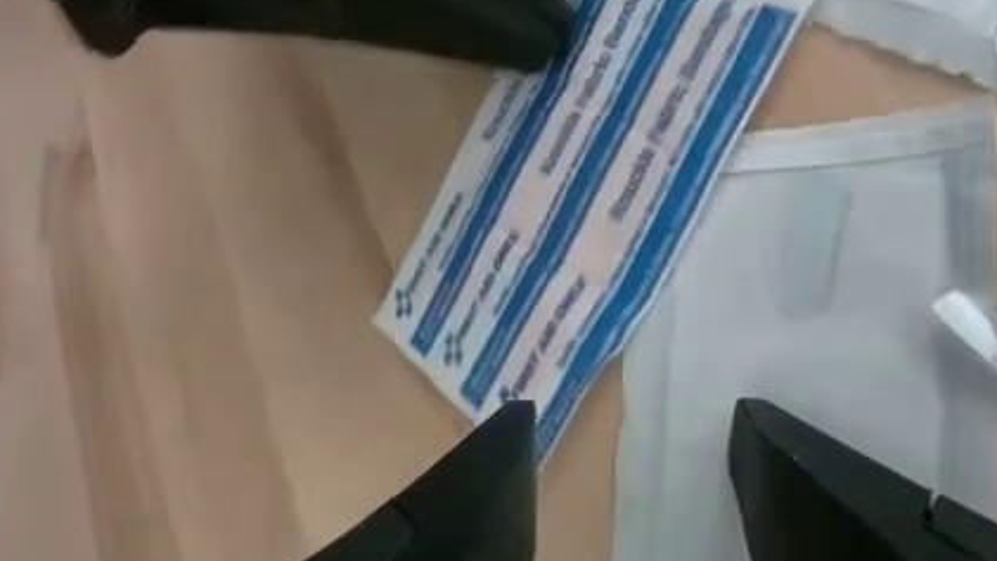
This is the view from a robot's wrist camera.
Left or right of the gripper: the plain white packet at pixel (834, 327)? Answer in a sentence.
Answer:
In this image, the plain white packet at pixel (834, 327) sits on the gripper's right.
